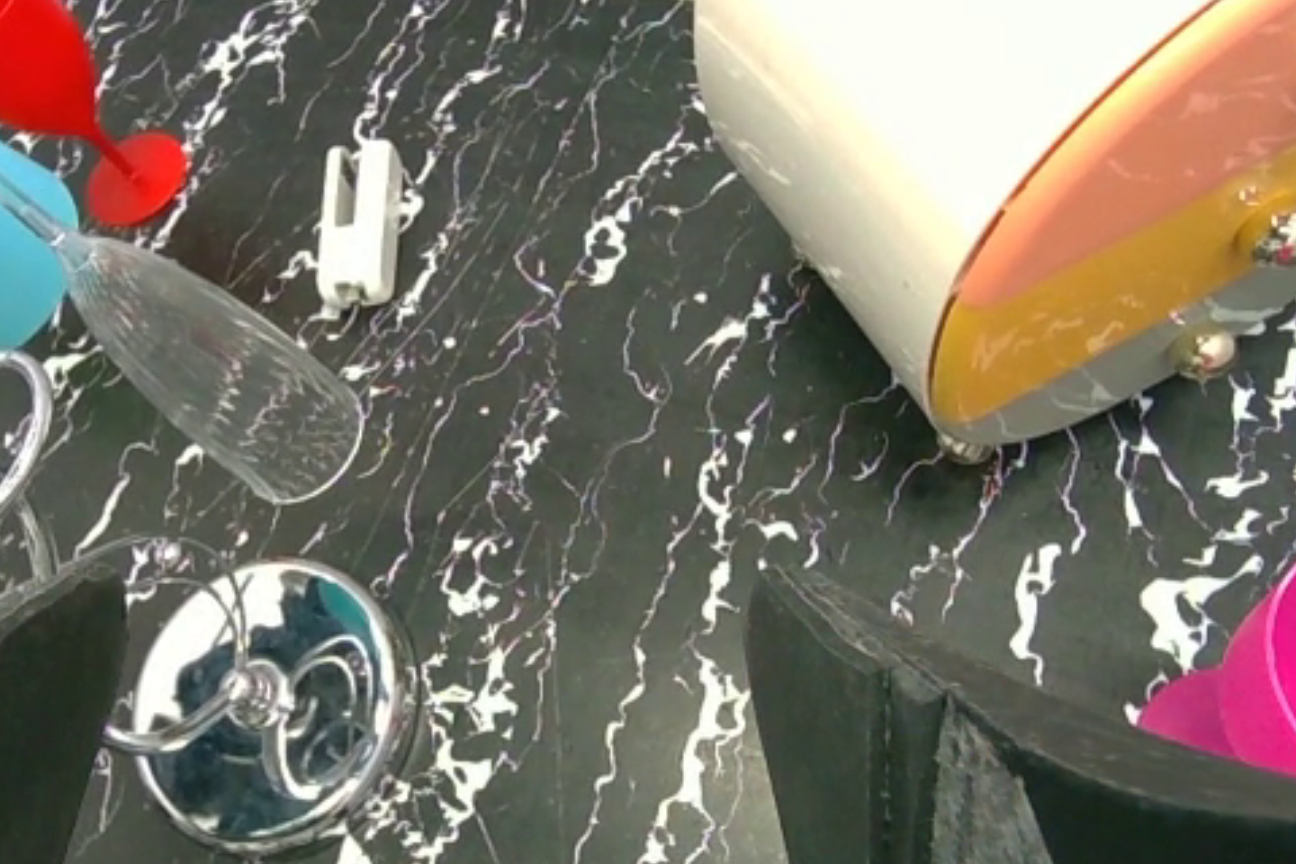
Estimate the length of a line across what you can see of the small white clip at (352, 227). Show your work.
Physical span: about 4.6 cm
Opposite edges: (319, 224), (400, 232)
Span in the image = sqrt((400 - 319)^2 + (232 - 224)^2) = 81 px
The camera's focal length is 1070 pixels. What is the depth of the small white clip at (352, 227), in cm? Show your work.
Depth = focal length * physical span / span in the image = 1070 * 4.6 / 81 = 60.8 cm
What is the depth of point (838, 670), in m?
0.113
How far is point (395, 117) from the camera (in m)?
0.658
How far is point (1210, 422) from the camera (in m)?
0.450
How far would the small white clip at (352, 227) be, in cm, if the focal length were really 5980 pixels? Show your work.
Depth = focal length * physical span / span in the image = 5980 * 4.6 / 81 = 339.6 cm
